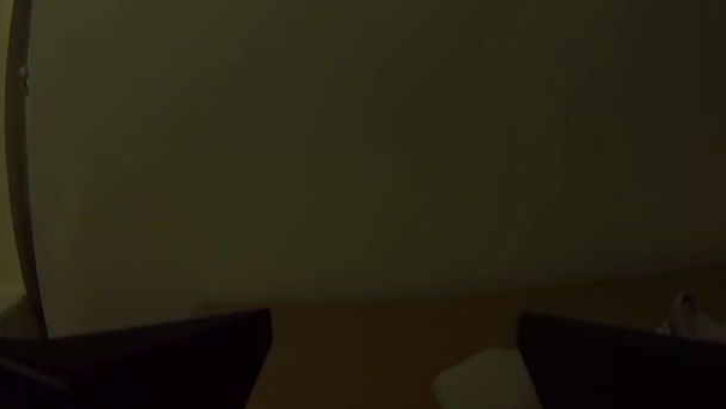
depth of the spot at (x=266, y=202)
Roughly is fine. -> That's 570 mm.
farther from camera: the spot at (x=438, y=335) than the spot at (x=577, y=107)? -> no
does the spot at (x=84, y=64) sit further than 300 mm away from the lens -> yes
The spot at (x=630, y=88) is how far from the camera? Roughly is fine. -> Approximately 536 mm.
